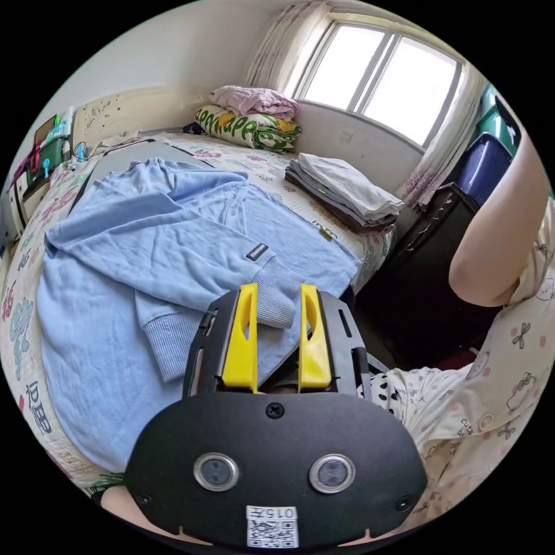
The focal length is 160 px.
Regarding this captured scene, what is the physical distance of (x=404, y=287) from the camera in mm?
772

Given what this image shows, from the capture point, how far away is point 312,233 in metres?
0.449

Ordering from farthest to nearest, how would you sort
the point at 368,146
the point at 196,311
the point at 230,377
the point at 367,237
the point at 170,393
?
the point at 368,146 > the point at 367,237 > the point at 196,311 > the point at 170,393 > the point at 230,377

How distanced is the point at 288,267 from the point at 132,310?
283mm

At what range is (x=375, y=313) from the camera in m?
1.062

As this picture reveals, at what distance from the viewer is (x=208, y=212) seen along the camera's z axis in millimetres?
364

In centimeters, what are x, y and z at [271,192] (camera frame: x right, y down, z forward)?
(-2.3, -33.1, 59.7)

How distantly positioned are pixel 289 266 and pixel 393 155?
64.32 inches

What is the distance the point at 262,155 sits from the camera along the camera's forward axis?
1.132 metres

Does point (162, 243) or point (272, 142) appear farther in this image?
point (272, 142)

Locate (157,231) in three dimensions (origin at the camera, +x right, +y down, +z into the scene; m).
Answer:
(-0.243, -0.095, 0.276)

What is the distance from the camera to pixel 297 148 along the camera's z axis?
1604mm

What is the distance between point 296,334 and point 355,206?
548 mm

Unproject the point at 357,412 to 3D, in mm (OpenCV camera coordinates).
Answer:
(28, 47, 41)

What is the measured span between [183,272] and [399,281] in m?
1.017

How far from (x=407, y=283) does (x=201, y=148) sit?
1.601m

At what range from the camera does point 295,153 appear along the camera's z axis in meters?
1.636

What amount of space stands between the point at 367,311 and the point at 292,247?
105.1 cm

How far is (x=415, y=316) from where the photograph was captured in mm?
743

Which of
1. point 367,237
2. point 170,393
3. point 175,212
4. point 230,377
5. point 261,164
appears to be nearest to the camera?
point 230,377

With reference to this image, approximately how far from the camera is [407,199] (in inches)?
37.58

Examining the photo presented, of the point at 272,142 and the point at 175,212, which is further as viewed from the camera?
the point at 272,142

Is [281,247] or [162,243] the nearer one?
[162,243]
